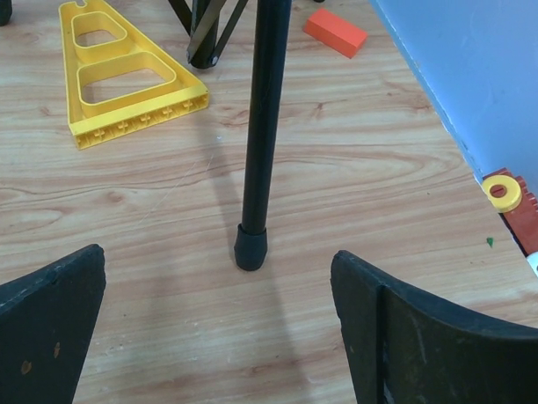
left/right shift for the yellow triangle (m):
left 0.079
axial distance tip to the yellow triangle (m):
0.115
